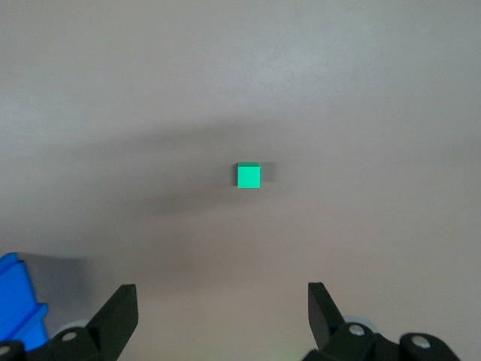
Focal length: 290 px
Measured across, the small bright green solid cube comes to four centimetres.
